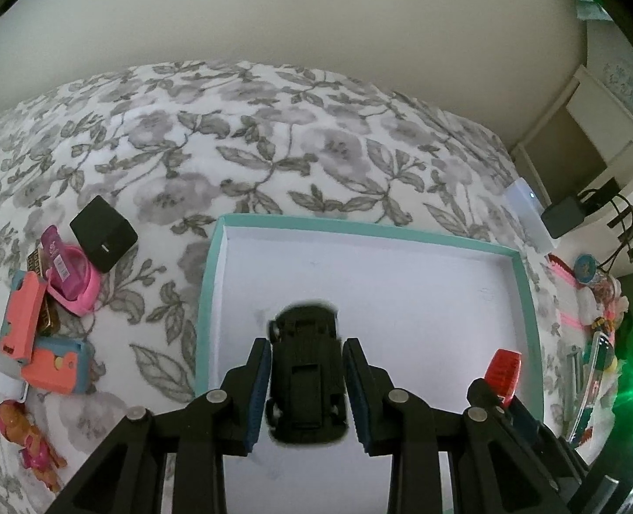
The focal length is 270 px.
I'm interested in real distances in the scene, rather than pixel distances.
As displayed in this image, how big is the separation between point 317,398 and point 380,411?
29 mm

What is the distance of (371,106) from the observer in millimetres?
329

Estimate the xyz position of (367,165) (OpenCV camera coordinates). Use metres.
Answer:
(0.053, -0.097, 0.268)

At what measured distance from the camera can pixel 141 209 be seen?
0.196 m

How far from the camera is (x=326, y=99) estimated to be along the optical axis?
0.315 metres

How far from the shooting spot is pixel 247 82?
1.000 ft

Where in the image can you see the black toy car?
[306, 371]

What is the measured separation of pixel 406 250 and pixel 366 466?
6.97 inches

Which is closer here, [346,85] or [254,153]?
[254,153]

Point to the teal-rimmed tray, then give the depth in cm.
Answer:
[206,283], 15.6 cm

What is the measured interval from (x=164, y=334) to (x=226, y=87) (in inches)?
12.25

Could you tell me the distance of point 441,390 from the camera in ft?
0.592

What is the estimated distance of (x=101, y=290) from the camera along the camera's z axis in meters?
0.160

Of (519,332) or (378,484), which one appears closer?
(378,484)

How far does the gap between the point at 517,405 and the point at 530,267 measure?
222 millimetres

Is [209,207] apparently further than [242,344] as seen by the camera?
Yes

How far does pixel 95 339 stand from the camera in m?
0.144

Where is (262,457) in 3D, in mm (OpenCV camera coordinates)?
(-34, 130, 137)

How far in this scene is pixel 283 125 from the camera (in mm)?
268
